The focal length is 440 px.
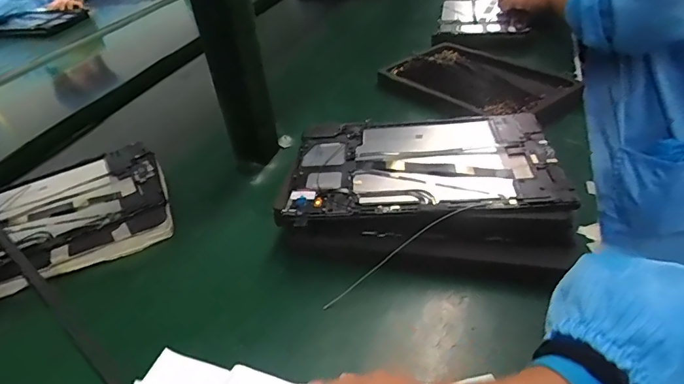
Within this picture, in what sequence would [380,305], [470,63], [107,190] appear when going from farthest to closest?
[470,63]
[107,190]
[380,305]

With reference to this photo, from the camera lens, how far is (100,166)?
1.757 feet

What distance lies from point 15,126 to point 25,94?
18.8cm

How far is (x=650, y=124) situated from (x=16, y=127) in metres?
2.723

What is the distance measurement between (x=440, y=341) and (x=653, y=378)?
5.27 inches

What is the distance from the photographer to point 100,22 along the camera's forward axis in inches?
53.41

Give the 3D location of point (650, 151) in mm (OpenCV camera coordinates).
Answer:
(495, -64, 713)

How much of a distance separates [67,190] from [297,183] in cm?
28.9

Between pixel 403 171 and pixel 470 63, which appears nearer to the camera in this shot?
pixel 403 171

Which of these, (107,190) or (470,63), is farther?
(470,63)

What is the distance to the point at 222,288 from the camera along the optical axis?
0.394 metres

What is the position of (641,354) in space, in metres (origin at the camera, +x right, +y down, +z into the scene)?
(0.160, 0.087, 0.238)

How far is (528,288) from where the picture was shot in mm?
358

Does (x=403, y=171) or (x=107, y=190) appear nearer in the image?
(x=403, y=171)

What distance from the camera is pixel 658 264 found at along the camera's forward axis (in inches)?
11.63

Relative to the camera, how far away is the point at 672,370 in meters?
0.232

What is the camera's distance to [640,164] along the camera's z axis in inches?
27.76

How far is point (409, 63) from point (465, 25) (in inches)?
6.35

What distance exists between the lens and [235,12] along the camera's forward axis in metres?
0.413

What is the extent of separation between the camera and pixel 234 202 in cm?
49.7

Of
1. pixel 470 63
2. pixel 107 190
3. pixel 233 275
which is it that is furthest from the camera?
pixel 470 63

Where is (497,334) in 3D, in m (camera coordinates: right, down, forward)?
(0.119, 0.109, 0.341)

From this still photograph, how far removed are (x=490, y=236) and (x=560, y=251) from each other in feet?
0.181
